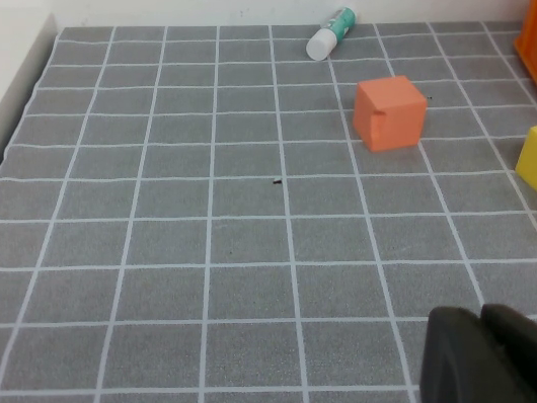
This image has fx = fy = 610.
Q: If the small orange cube at (390, 113) is the target, which direction of camera turn would correct the aim, left or right?
A: right
Q: If someone blew on the small orange cube at (390, 113) from the side facing away from the middle of the photo, which way would it drift in the image, left or right?
A: left
